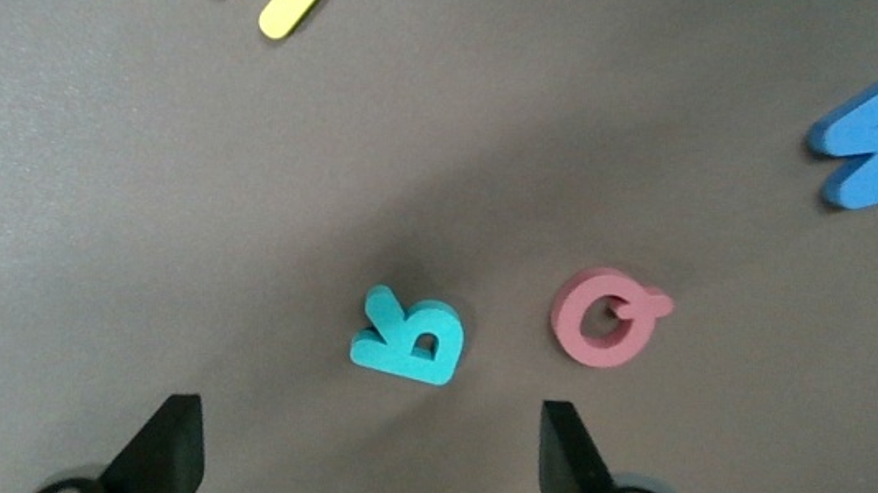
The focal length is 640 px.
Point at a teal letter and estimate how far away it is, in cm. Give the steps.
Pixel: (411, 337)
Opposite edges: (372, 325), (460, 350)
Size in the image = sqrt((460 - 372)^2 + (350 - 325)^2) = 91 px
Physical size ≈ 3.0 cm
Depth = focal length * physical size / size in the image = 640 * 3.0 / 91 = 21.1 cm
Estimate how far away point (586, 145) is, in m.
0.202
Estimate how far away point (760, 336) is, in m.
0.220
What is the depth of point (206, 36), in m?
0.186
